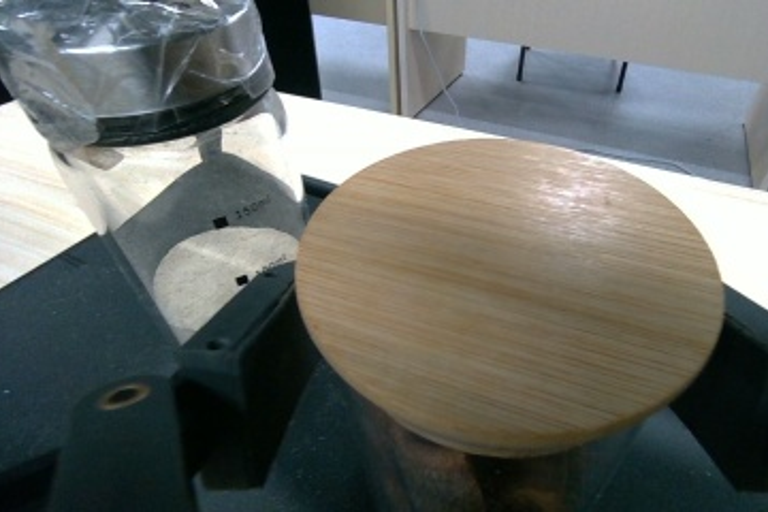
Let me know whether the wooden lid at <508, 280> exceeds 4 cm in width.
Yes
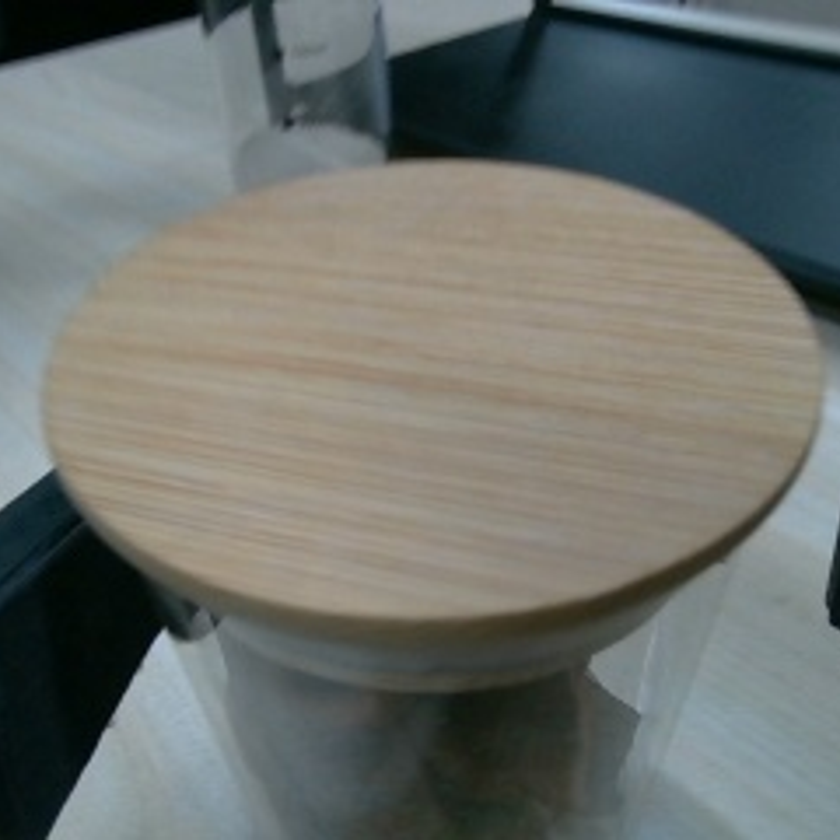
Let me know whether the round bamboo lid at <432, 390> exceeds 5 cm in width.
Yes
